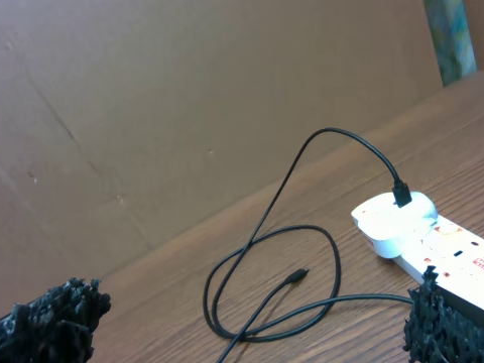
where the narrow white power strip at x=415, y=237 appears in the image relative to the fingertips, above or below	above
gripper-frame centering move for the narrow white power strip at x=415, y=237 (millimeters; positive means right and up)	145, -102
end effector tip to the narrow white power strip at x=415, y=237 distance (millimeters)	254
